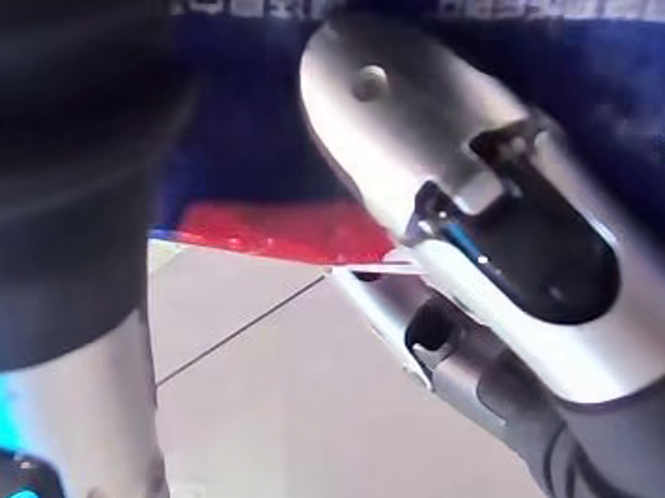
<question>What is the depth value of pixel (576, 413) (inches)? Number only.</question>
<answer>3.8</answer>
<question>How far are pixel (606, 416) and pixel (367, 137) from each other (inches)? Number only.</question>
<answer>2.2</answer>
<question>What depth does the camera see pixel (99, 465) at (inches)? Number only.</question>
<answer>2.6</answer>
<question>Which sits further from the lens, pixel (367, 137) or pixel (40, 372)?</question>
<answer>pixel (367, 137)</answer>
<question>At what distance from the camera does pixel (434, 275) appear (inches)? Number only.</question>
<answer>3.5</answer>
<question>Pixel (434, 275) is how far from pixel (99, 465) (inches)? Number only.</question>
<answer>2.1</answer>
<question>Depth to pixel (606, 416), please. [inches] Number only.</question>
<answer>3.7</answer>
